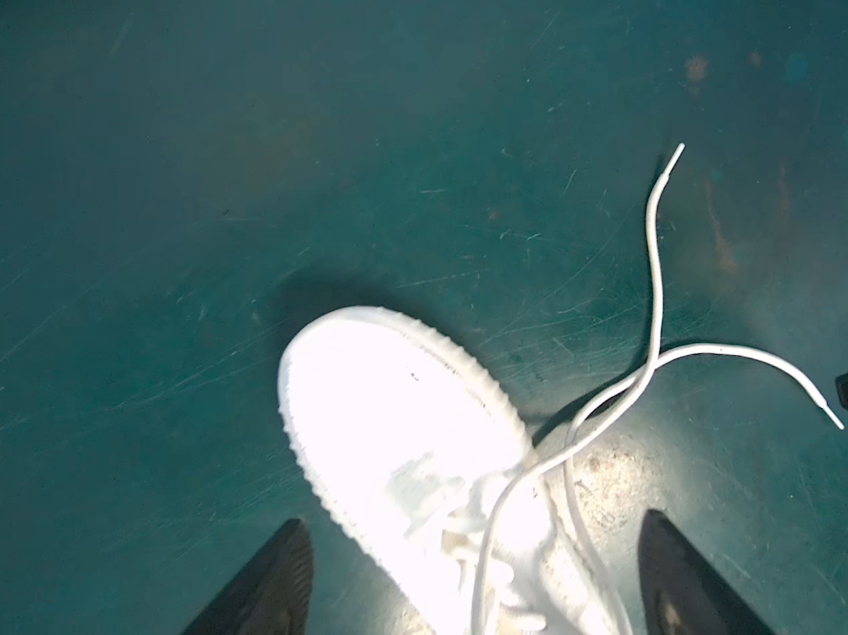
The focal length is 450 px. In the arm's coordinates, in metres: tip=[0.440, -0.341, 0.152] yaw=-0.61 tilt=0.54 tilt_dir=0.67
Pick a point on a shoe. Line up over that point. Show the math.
Shoe: pixel (394, 424)
Spot straight below the gripper: (424, 407)
Offset right in the picture ≈ -0.013 m
Offset up in the picture ≈ -0.006 m
Picture right, in the arm's axes = (cos(yaw), sin(yaw)) = (cos(-0.61), sin(-0.61)) = (0.820, -0.573)
Picture up, in the arm's axes = (-sin(yaw), cos(yaw)) = (0.573, 0.820)
Move = offset right × picture right + offset up × picture up = -0.013 × (0.820, -0.573) + (-0.006) × (0.573, 0.820) = (-0.014, 0.003) m
Target = tip + move = (0.440, -0.341) + (-0.014, 0.003) = (0.426, -0.338) m
Length of the move = √((-0.014)² + 0.003²) = 0.014 m
Lined up before moving (within 0.02 m)? 0.014 < 0.02, so yes
